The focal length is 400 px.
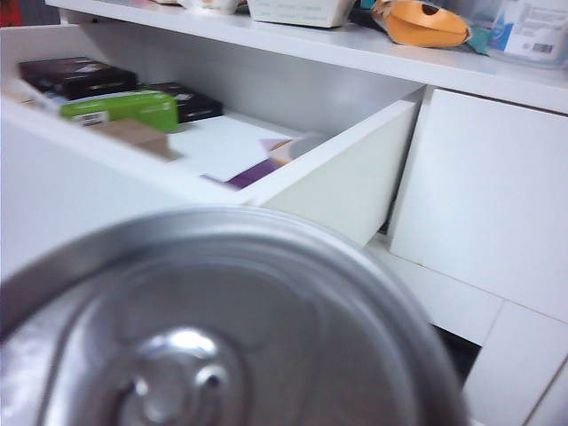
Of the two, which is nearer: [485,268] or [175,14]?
[485,268]

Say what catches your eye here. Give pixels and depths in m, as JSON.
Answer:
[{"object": "green box", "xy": [134, 108], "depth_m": 0.538}]

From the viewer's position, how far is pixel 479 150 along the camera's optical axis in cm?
37.7

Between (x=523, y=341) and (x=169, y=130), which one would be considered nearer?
(x=523, y=341)

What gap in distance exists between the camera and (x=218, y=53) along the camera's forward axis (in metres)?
0.631

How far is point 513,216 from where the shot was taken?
384 millimetres

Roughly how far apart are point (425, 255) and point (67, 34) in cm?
61.0

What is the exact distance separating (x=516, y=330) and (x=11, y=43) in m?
0.734

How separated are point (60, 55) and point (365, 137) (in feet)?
1.794

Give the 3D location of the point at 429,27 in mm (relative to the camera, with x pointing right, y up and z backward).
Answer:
(157, 205, -453)

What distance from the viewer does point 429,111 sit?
386mm

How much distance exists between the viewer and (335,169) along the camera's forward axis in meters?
0.276

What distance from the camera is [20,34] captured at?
0.566 metres

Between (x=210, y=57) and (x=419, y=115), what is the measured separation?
38.4 cm

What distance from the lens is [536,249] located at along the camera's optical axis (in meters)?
0.385

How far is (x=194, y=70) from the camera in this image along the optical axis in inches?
26.37

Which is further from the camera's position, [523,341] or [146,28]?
[146,28]

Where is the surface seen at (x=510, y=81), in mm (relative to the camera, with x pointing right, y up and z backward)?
(188, 111, -344)
